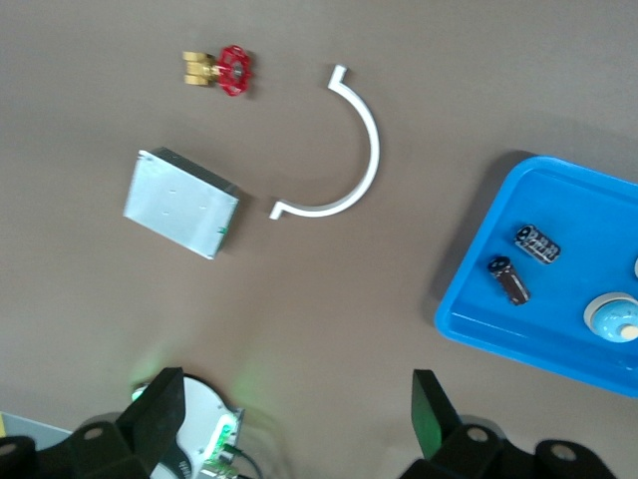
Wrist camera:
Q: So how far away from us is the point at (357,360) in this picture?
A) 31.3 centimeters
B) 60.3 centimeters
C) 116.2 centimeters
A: B) 60.3 centimeters
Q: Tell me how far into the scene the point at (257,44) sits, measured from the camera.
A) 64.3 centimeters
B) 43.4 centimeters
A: B) 43.4 centimeters
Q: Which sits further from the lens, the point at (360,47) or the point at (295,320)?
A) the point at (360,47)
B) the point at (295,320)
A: B) the point at (295,320)
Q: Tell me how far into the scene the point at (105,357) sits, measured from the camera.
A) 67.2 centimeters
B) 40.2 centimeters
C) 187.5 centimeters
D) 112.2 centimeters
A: A) 67.2 centimeters
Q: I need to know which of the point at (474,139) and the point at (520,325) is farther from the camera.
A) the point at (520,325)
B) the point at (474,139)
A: A) the point at (520,325)
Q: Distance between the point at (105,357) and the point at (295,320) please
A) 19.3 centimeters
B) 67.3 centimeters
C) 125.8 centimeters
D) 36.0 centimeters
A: D) 36.0 centimeters
